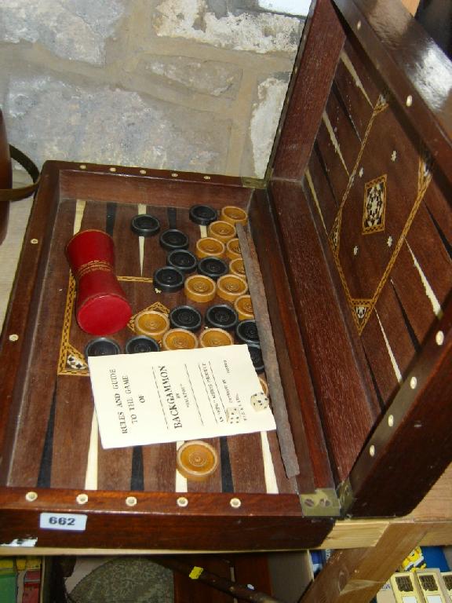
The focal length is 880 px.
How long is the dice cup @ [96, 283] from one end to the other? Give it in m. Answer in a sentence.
A ruler laid along the dice cup @ [96, 283] would read about 0.086 metres.
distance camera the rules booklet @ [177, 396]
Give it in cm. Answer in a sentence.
Seen from the camera, the rules booklet @ [177, 396] lies at a depth of 67.7 centimetres.
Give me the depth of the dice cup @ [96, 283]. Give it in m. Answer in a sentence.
The estimated depth of the dice cup @ [96, 283] from the camera is 0.712 metres.
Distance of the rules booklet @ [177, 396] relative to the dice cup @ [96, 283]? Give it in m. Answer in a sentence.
The vector from the dice cup @ [96, 283] to the rules booklet @ [177, 396] has a length of 0.116 metres.
